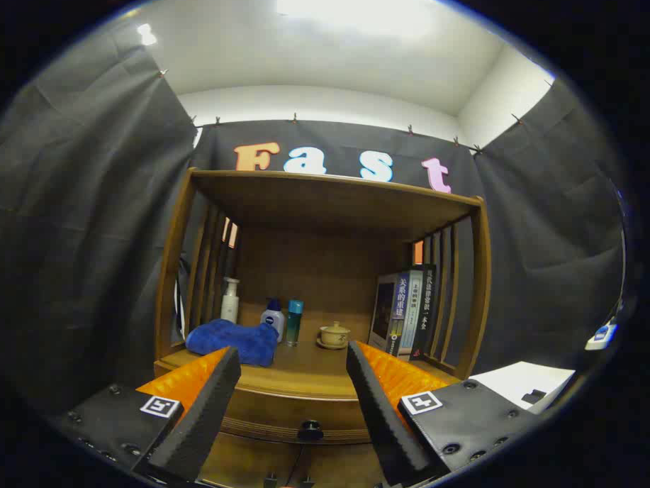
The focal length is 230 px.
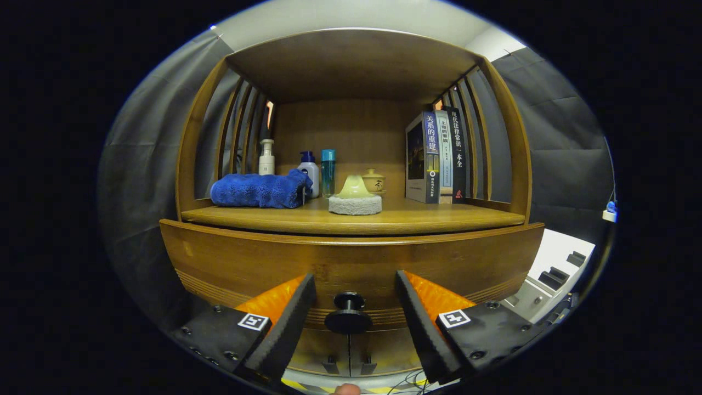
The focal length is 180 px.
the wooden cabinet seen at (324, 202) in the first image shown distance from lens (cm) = 45.0
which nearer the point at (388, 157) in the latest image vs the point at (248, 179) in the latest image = point at (248, 179) in the latest image
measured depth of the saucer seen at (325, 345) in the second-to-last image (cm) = 57.1
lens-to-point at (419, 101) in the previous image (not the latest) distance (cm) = 179.0
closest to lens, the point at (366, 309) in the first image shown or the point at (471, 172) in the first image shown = point at (366, 309) in the first image shown
